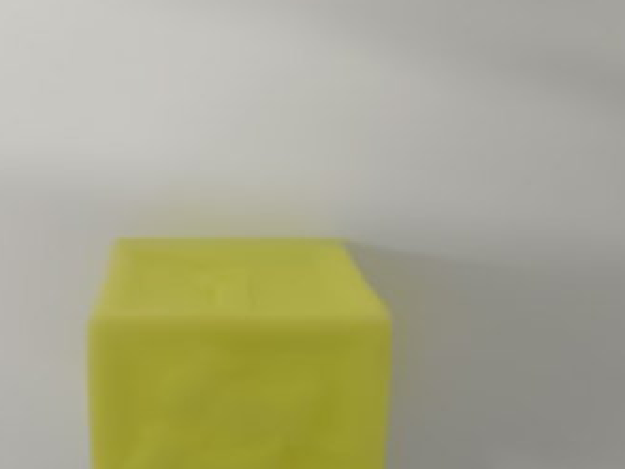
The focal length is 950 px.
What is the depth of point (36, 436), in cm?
22.6
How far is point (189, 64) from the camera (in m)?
0.204
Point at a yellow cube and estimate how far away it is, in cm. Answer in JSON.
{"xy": [241, 349], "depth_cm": 16.8}
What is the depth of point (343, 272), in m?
0.191
